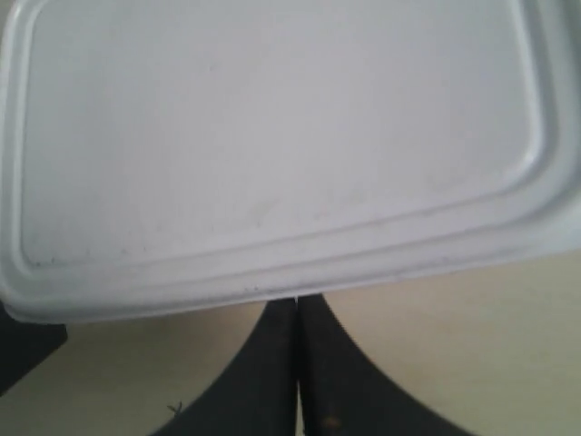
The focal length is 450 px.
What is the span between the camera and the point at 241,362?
0.083 metres

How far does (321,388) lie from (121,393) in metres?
0.162

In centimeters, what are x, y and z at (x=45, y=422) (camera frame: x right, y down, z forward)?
(-11.6, 10.6, 21.5)

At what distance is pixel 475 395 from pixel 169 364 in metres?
0.123

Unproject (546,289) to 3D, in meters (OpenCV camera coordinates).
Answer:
(0.083, 0.028, 0.145)

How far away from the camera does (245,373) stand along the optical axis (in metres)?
0.078

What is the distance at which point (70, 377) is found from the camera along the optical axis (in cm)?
21.5

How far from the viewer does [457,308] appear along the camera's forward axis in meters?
0.155

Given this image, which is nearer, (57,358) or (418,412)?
(418,412)

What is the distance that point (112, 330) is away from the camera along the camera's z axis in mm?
211

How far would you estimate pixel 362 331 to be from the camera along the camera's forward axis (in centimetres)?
16.6

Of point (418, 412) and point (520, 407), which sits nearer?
point (418, 412)

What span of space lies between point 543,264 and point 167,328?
151mm

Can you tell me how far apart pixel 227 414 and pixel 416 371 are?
0.352 ft

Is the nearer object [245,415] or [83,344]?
[245,415]

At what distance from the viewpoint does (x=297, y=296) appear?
113 millimetres

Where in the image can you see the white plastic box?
(273,136)

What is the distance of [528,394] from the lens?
14.1cm
